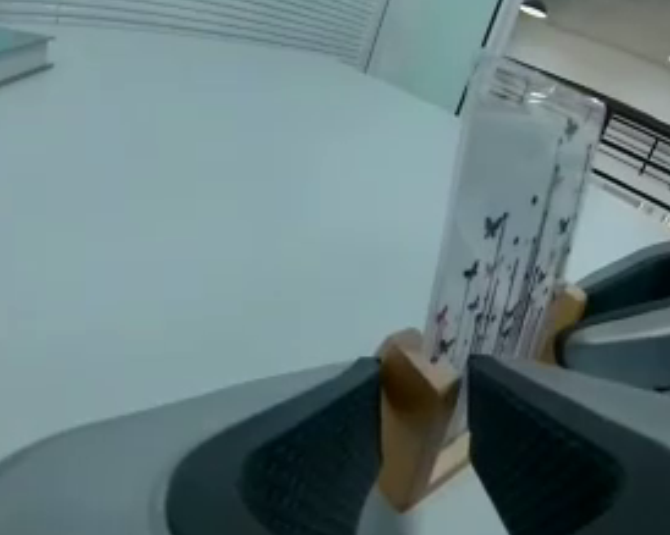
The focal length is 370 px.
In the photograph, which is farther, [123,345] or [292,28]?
[292,28]

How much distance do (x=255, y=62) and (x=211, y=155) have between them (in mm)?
437

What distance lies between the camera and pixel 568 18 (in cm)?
308.4

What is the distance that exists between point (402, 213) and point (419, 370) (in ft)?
0.718

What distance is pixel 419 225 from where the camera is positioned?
305 mm

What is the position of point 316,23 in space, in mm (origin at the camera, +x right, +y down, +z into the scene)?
(-84, -687, 920)

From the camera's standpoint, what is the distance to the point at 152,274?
199 mm

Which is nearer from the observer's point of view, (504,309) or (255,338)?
(504,309)

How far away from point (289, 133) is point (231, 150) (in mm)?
94

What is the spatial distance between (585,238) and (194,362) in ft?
1.282

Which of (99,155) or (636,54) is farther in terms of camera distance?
(636,54)

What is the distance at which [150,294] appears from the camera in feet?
0.622

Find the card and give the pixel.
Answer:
(512,221)

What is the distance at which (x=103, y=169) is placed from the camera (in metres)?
0.258

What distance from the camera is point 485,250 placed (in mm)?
109

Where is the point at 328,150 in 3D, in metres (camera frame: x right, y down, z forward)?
(-0.010, -0.126, 0.392)

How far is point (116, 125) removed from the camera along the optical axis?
0.315m

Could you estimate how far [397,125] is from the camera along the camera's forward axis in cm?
54.4
